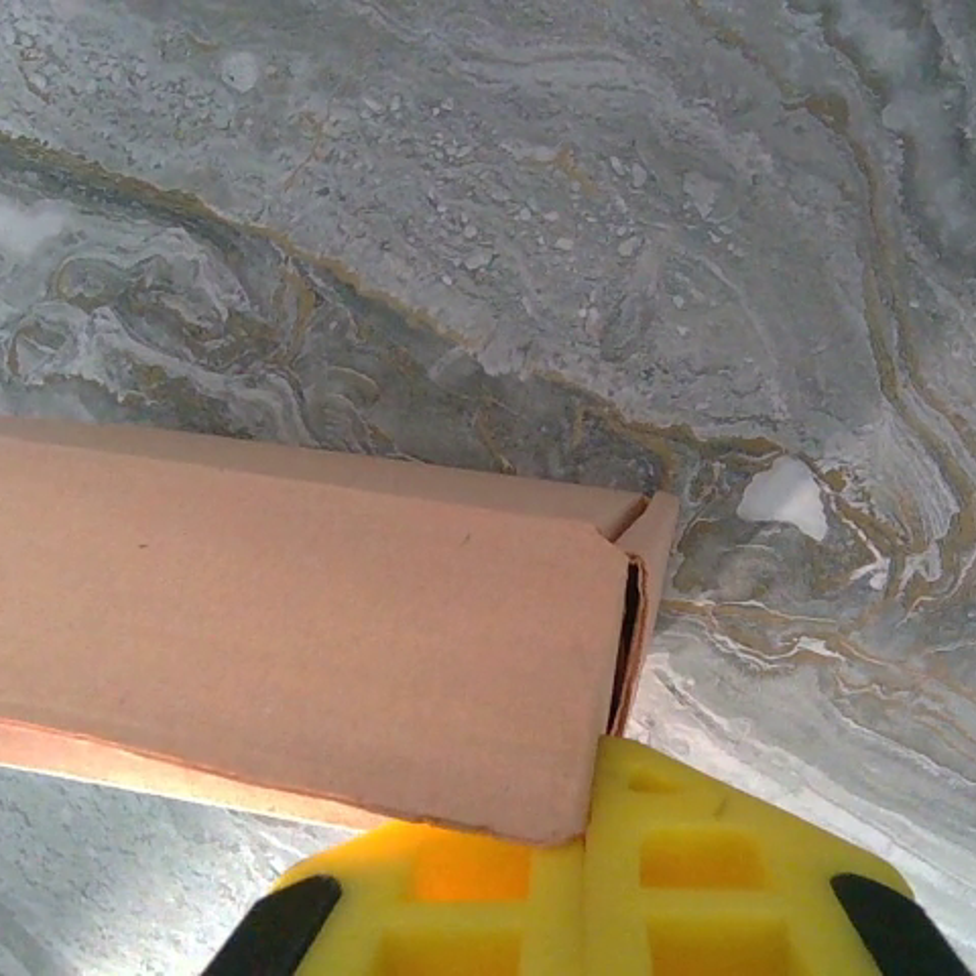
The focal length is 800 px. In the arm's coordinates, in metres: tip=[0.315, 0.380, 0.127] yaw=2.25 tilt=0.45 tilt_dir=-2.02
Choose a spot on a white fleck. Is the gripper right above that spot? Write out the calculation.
White fleck: at (783, 493)
Spot straight below the gripper: (669, 614)
Offset right in the image ≈ 0.028 m
Offset up in the image ≈ 0.030 m
Image right, in the arm's axes = (cos(yaw), sin(yaw)) = (cos(2.25), sin(2.25)) = (-0.628, 0.778)
Image up, in the arm's axes = (-sin(yaw), cos(yaw)) = (-0.778, -0.628)
Move = offset right · image right + offset up · image up = 0.028 · (-0.628, 0.778) + 0.030 · (-0.778, -0.628) = (-0.041, 0.003) m
New position = tip + move = (0.315, 0.380) + (-0.041, 0.003) = (0.274, 0.383) m
Length of the move = √((-0.041)² + 0.003²) = 0.041 m
Lined up (within 0.02 m)? 0.041 ≥ 0.02, so no
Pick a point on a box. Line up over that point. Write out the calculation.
Box: at (285, 631)
Spot straight below the gripper: (669, 614)
Offset right in the image ≈ -0.029 m
Offset up in the image ≈ 0.022 m, after correcting for the viewing angle (in raw pixels, the point is below the landing spot)
Image right, in the arm's axes = (cos(yaw), sin(yaw)) = (cos(2.25), sin(2.25)) = (-0.628, 0.778)
Image up, in the arm's axes = (-sin(yaw), cos(yaw)) = (-0.778, -0.628)
Move = offset right · image right + offset up · image up = -0.029 · (-0.628, 0.778) + 0.022 · (-0.778, -0.628) = (0.001, -0.036) m
New position = tip + move = (0.315, 0.380) + (0.001, -0.036) = (0.316, 0.344) m
Length of the move = √(0.001² + (-0.036)²) = 0.036 m
Lined up before moving (within 0.02 m)? 0.036 ≥ 0.02, so no
